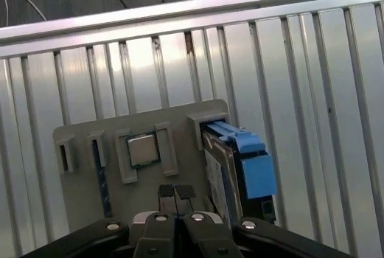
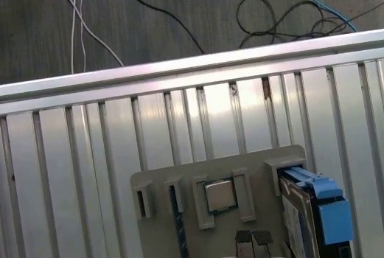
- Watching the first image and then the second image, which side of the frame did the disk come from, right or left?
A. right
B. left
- B. left
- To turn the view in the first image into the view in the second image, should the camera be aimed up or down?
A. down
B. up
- B. up
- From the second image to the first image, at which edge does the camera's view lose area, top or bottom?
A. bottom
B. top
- B. top
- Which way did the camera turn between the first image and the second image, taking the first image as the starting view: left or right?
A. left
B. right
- A. left
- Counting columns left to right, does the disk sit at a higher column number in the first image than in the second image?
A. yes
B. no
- B. no
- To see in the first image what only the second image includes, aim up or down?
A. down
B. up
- B. up
